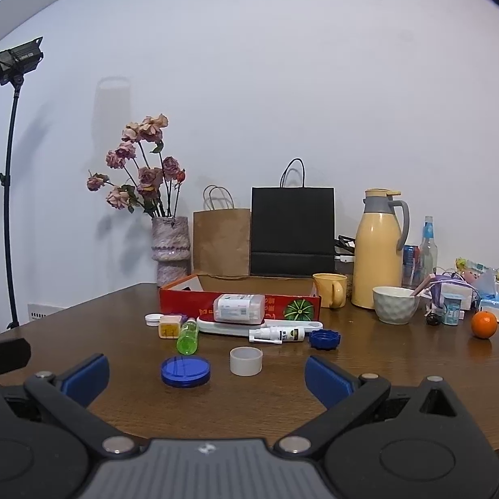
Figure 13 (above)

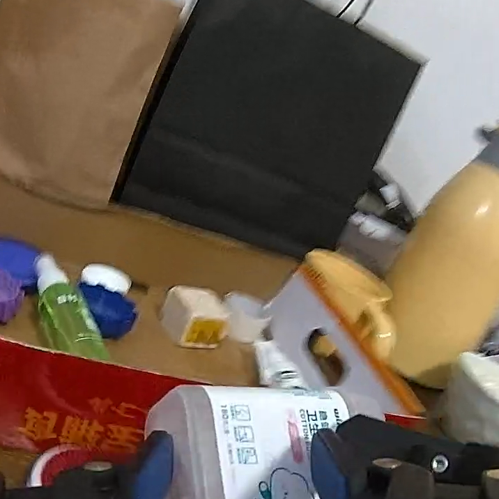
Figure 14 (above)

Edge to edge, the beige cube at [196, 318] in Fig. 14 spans 5.5 cm.
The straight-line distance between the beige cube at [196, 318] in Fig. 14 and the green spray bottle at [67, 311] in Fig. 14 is 11.2 cm.
